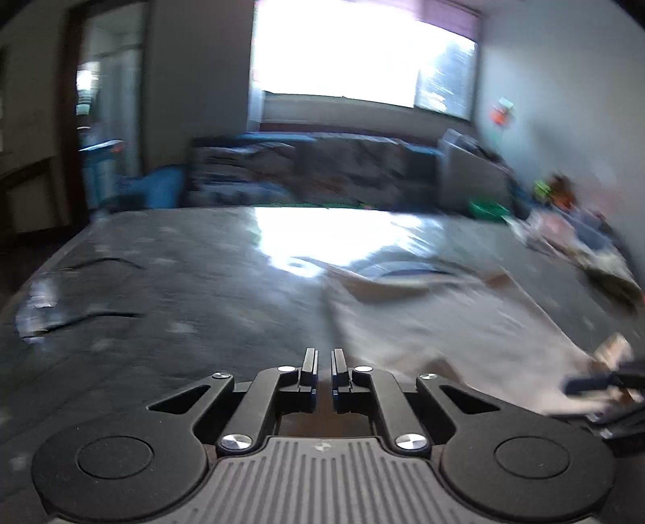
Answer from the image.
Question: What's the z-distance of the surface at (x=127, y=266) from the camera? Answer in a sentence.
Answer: The surface at (x=127, y=266) is at a depth of 35.2 cm.

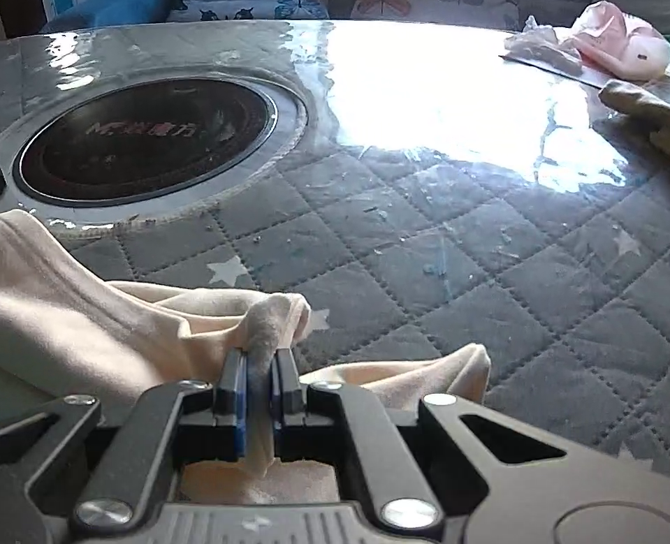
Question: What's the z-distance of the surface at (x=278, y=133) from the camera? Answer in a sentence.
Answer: The surface at (x=278, y=133) is at a depth of 40.4 cm.

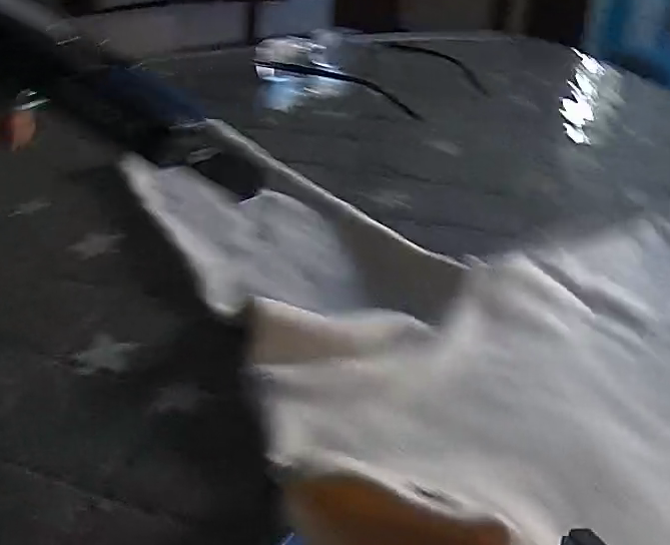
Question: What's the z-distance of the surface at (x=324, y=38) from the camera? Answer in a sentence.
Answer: The surface at (x=324, y=38) is at a depth of 65.6 cm.

